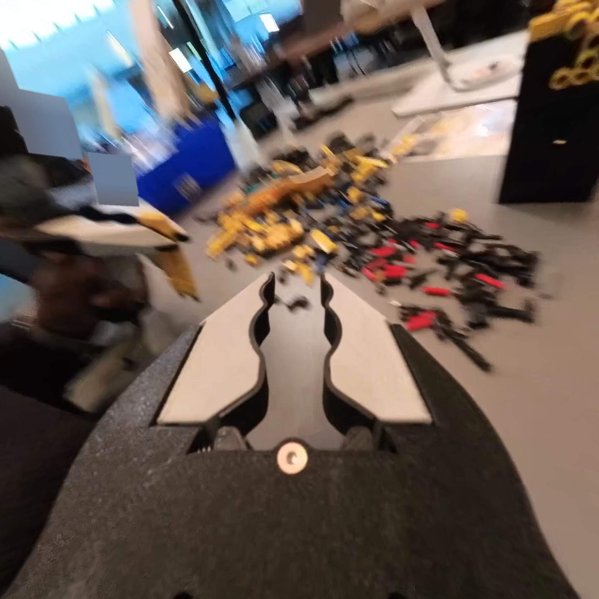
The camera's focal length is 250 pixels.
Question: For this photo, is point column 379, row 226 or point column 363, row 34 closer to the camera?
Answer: Point column 379, row 226.

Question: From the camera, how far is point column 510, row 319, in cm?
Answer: 15.2 centimetres.

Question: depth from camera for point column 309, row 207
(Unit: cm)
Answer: 32.7 centimetres.

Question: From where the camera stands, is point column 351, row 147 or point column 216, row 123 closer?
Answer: Point column 351, row 147.

